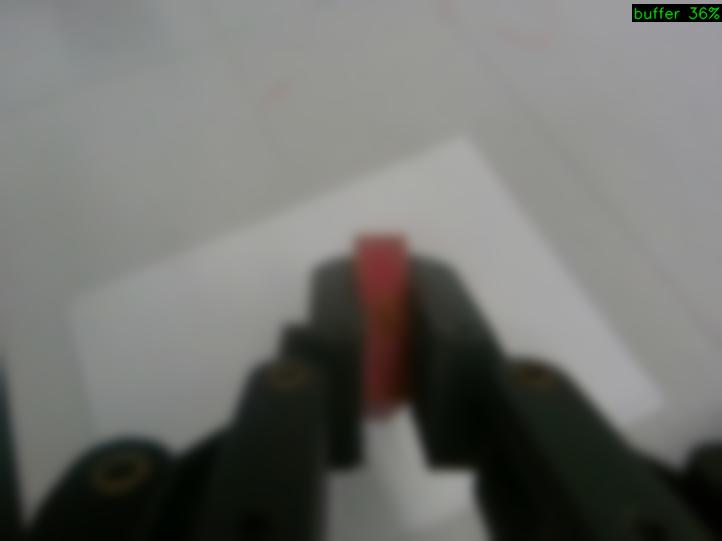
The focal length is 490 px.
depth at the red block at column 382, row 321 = 9.5 centimeters
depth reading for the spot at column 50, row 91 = 19.2 centimeters
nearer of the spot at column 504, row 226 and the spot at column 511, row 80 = The spot at column 504, row 226
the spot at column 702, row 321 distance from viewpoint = 15.2 centimeters
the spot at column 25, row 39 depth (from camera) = 20.4 centimeters
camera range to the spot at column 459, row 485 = 13.2 centimeters
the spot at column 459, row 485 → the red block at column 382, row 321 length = 6.4 centimeters
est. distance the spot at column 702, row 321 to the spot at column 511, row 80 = 10.8 centimeters
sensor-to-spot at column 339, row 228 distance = 16.5 centimeters
